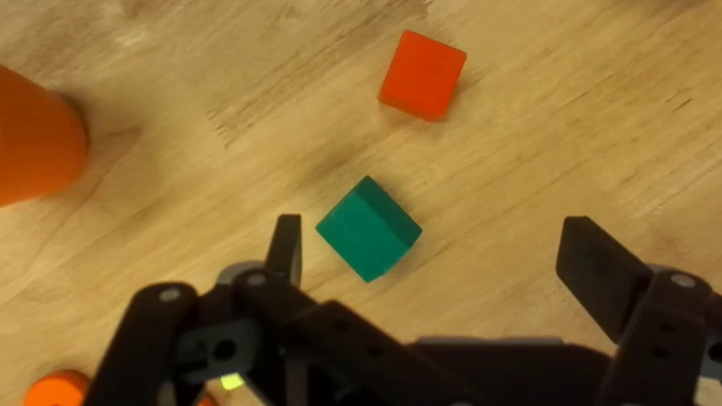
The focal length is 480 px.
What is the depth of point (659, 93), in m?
0.257
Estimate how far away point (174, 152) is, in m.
0.261
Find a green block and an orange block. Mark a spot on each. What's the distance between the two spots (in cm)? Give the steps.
Green block: at (364, 233), depth ~ 22.3 cm
Orange block: at (422, 76), depth ~ 23.0 cm
Difference in the image plane ~ 7.9 cm
Depth difference = 23.0 - 22.3 = 0.7 cm
Total distance = sqrt(difference in the image plane**2 + depth difference**2) = sqrt(7.9**2 + 0.7**2) = 7.9 cm
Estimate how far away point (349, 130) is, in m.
0.259
